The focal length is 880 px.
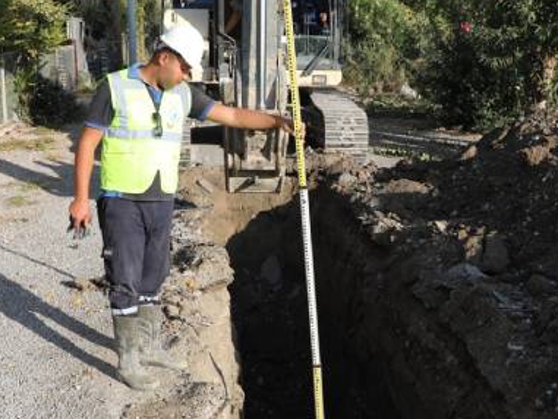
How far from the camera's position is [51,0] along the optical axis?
18.9m

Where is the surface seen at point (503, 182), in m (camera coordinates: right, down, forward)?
(2.07, -0.25, 8.14)

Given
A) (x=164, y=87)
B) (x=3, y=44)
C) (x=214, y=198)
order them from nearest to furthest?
1. (x=164, y=87)
2. (x=214, y=198)
3. (x=3, y=44)

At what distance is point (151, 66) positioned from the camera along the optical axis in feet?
16.2

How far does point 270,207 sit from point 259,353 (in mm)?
1907

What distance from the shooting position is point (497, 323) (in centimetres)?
558

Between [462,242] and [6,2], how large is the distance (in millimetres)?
9028

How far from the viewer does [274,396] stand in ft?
25.1

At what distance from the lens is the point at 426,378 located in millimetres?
6007

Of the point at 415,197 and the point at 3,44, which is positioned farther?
the point at 3,44

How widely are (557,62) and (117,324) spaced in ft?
31.2

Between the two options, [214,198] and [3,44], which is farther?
[3,44]

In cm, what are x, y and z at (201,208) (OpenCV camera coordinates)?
(-82, 0, 940)

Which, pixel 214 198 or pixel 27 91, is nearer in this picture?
pixel 214 198

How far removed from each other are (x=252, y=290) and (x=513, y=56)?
612 centimetres

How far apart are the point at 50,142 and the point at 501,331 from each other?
11.3 meters

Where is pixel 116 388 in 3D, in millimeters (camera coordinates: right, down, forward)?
(-977, 1079, 5265)

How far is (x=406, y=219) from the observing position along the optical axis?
26.7 feet

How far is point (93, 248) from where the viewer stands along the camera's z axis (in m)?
8.42

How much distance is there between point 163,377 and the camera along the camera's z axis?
5373 millimetres

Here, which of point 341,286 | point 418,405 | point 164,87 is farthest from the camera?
point 341,286

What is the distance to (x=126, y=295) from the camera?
5177mm

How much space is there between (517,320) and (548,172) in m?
2.41
